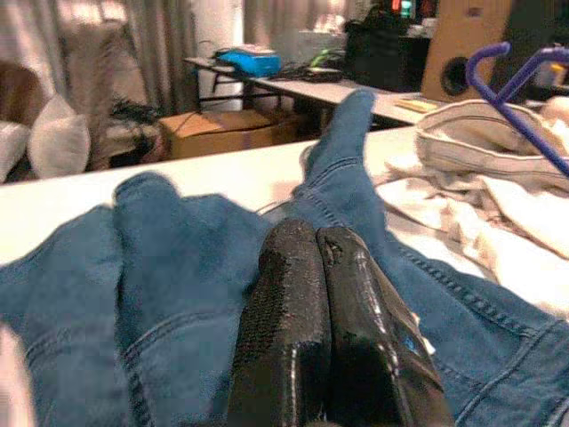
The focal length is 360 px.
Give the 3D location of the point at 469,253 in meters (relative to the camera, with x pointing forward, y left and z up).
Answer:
(0.373, -0.186, -0.035)

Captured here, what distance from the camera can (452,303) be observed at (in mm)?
274

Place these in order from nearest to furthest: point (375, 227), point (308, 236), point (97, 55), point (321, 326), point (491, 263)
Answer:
point (321, 326)
point (308, 236)
point (375, 227)
point (491, 263)
point (97, 55)

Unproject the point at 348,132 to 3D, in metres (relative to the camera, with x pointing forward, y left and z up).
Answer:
(0.331, -0.054, 0.079)

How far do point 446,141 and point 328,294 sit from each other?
42.2 cm

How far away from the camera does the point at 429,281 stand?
0.276 m

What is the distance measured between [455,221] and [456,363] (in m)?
0.196

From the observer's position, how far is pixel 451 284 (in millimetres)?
303

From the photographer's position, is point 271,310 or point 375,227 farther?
point 375,227

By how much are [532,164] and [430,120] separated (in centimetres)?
13.4

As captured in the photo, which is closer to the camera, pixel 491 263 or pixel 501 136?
pixel 491 263

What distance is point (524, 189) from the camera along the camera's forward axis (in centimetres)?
43.5

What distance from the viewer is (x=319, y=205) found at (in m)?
0.276

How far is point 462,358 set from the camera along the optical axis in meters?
0.250

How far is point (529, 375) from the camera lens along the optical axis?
242mm

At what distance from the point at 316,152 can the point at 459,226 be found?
178 mm

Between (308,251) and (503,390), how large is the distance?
230mm

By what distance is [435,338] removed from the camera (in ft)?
0.847

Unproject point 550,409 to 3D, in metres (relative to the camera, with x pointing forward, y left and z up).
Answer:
(0.222, -0.159, -0.116)

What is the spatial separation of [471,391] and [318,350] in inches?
8.80

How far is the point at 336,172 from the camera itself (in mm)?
290

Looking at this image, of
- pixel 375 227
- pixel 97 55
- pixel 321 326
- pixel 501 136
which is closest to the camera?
pixel 321 326

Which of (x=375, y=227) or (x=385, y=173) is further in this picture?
(x=385, y=173)
